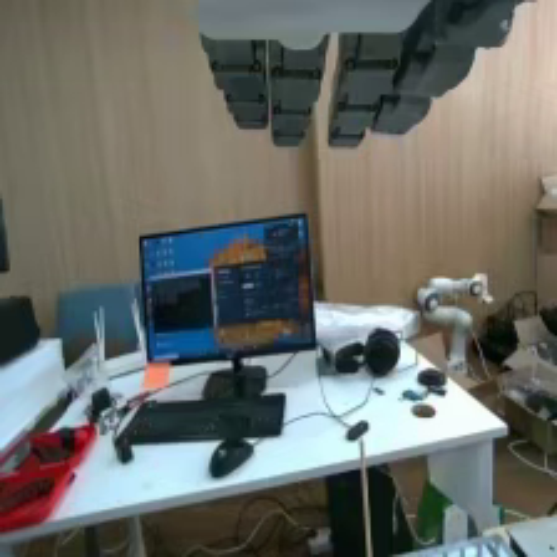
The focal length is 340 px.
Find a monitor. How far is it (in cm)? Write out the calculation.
Position in the image: (237, 292)
Edge pixels: (146, 301), (312, 288)
Size in pixels = √((312 - 146)² + (301 - 288)²) = 167 px
True size ≈ 53.0 cm
Distance = focal length · true size / size in pixels = 340 · 53.0 / 167 = 107.9 cm
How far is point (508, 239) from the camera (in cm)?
284.5
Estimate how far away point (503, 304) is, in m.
2.89
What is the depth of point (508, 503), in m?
1.56
